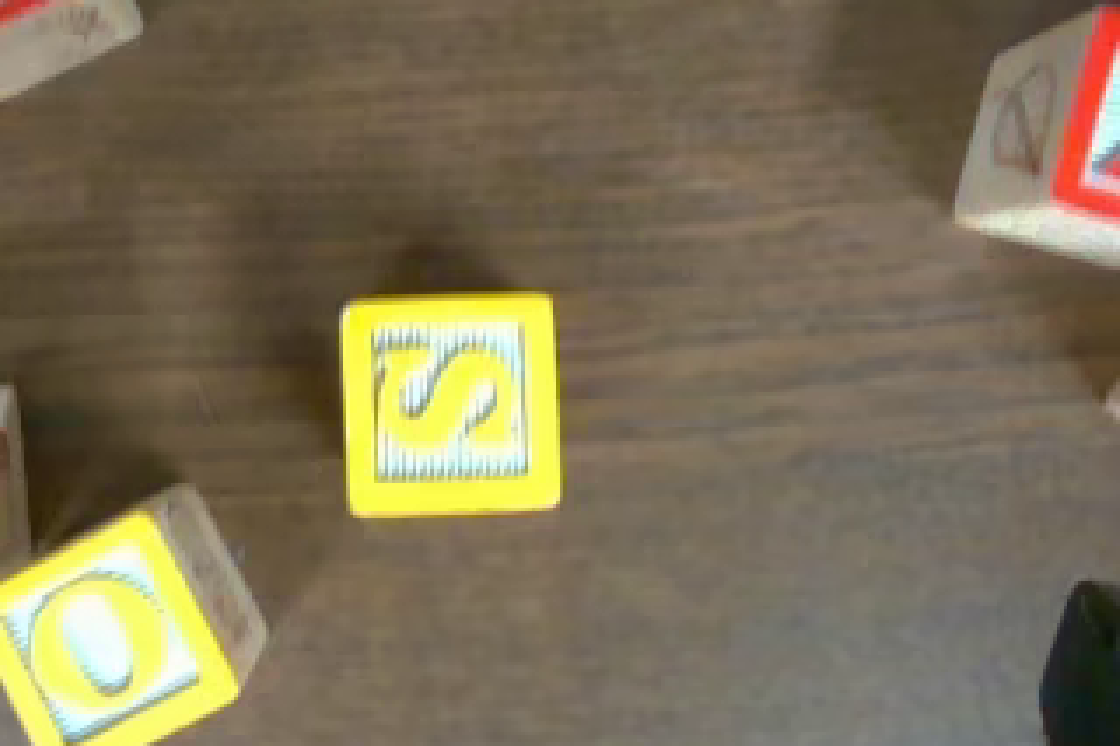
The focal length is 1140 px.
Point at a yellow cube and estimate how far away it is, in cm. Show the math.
Pixel: (446, 355)
Opposite edges: (447, 295), (455, 512)
Size in the image = √((455 - 447)² + (512 - 295)²) = 217 px
Physical size ≈ 3.1 cm
Depth = focal length × physical size / size in the image = 1140 × 3.1 / 217 = 16.3 cm
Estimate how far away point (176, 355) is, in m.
0.198
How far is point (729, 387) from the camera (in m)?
0.197
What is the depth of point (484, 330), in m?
0.165
